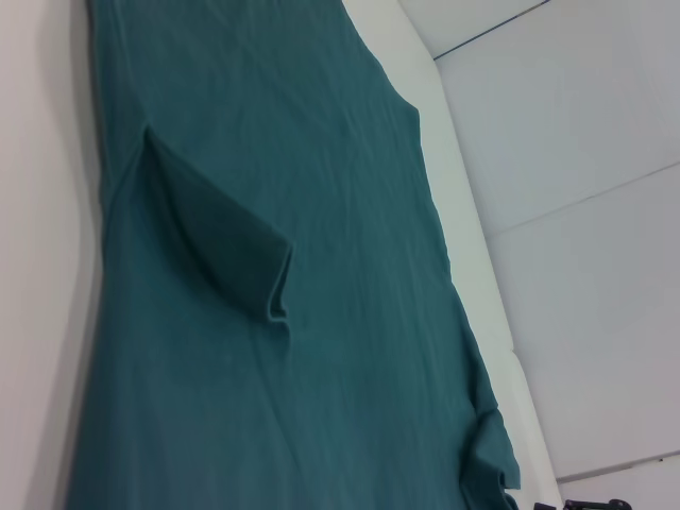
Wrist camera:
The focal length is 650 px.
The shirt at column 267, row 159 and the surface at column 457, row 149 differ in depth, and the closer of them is the shirt at column 267, row 159.
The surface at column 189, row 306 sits 11.4 inches from the camera.
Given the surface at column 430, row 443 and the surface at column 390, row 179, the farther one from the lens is the surface at column 390, row 179.
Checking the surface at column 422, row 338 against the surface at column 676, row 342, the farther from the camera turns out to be the surface at column 676, row 342.
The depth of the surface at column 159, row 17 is 14.6 inches.
